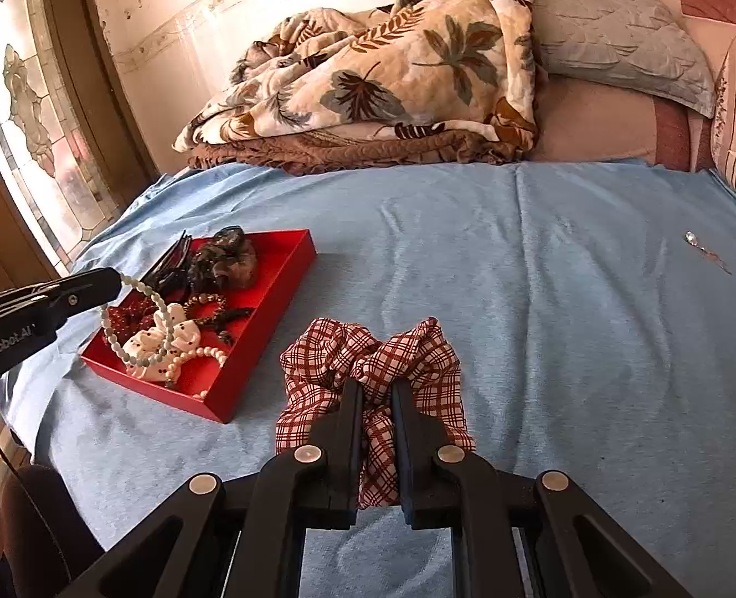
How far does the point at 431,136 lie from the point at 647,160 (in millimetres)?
417

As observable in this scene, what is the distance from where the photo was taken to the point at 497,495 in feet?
0.198

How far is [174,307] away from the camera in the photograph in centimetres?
32.0

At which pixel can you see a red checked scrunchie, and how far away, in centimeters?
[377,352], 12.4 centimeters

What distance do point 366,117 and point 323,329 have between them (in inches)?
19.21

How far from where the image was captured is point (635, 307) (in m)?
0.243

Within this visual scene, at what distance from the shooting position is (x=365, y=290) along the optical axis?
0.344m

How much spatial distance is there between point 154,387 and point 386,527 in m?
0.225

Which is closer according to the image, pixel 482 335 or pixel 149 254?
pixel 482 335

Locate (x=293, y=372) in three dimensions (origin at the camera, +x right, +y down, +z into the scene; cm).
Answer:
(-3.1, 3.1, 13.7)

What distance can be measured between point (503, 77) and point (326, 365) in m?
0.543

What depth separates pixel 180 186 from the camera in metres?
0.693

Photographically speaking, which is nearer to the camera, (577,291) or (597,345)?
(597,345)

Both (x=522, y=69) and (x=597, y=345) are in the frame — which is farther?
(x=522, y=69)

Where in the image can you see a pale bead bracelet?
(137, 325)

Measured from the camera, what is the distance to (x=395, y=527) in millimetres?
172

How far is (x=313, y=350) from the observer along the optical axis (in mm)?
138

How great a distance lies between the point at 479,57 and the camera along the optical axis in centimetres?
42.2

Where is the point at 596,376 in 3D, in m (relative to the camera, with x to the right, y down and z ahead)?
(0.175, 0.059, 0.213)
